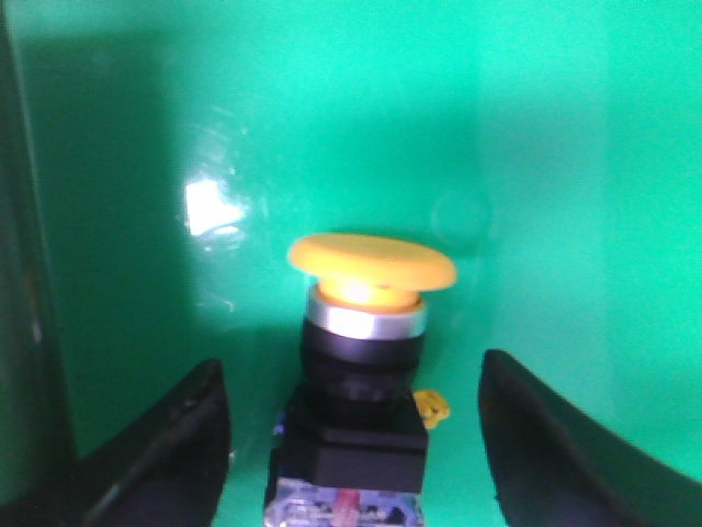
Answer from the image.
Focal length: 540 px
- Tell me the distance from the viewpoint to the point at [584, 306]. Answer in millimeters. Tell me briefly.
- Around 140 mm.
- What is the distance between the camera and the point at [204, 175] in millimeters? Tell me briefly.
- The camera is 129 mm from the point at [204, 175].
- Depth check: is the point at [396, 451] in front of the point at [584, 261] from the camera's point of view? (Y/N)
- Y
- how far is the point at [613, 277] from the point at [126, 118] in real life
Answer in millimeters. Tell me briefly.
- 127 mm
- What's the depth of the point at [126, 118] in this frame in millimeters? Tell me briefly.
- 125 mm, roughly.
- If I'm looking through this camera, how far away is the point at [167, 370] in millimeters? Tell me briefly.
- That's 132 mm.
